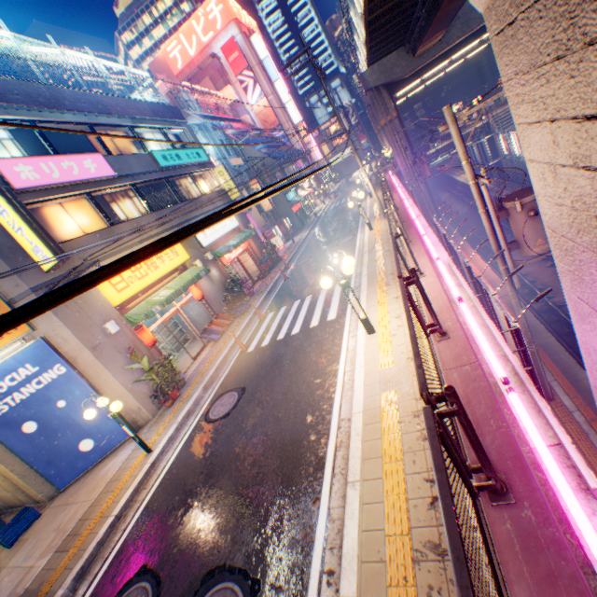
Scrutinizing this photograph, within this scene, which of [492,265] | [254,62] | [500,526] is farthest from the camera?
[254,62]

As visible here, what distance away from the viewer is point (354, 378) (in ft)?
23.4

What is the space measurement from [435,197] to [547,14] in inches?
1854

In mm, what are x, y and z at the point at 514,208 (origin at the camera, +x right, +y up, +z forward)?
(5499, 2292, 7602)

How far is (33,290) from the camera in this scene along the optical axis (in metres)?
9.22

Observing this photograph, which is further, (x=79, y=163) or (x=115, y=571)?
(x=79, y=163)

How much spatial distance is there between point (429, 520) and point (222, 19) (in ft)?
202

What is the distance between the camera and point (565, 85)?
2.05 meters

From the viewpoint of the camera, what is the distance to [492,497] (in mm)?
2691

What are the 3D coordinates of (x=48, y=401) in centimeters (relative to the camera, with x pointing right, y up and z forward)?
(-783, -323, 937)

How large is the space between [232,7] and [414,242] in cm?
5684

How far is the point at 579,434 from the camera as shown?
8.91 m

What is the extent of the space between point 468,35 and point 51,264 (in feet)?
109

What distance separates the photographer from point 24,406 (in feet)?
29.9

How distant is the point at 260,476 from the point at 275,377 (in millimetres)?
3309

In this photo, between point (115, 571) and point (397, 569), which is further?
point (115, 571)

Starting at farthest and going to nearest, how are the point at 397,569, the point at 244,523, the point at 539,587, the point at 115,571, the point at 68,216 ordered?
the point at 68,216, the point at 115,571, the point at 244,523, the point at 397,569, the point at 539,587

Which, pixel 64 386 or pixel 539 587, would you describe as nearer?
pixel 539 587

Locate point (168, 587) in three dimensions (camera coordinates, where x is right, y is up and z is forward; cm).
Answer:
(-223, -494, 511)

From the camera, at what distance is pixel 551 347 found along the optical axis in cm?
1184

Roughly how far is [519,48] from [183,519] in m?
8.72

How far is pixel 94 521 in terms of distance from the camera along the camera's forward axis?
24.4 ft

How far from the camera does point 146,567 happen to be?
5691 mm
